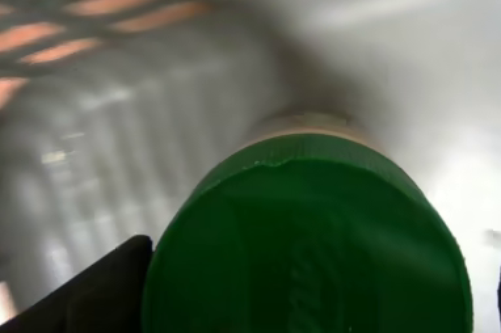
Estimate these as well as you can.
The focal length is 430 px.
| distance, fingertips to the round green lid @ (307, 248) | 22 millimeters |
